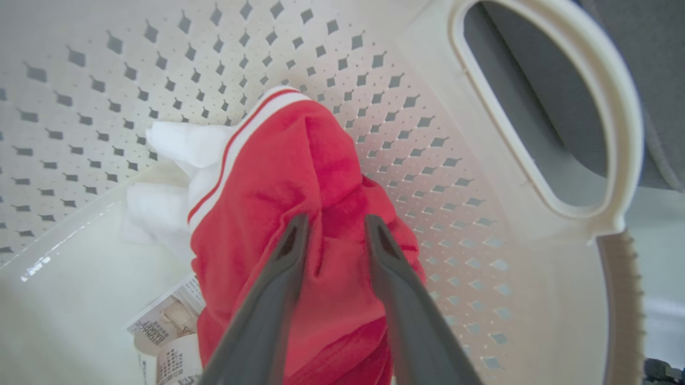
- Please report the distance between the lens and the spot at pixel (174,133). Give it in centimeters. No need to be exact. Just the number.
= 14
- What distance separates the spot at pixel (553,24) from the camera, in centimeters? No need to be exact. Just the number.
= 7
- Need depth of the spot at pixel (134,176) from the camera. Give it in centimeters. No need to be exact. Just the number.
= 14
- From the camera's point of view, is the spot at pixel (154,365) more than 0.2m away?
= No.
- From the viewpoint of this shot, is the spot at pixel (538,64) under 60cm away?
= Yes.
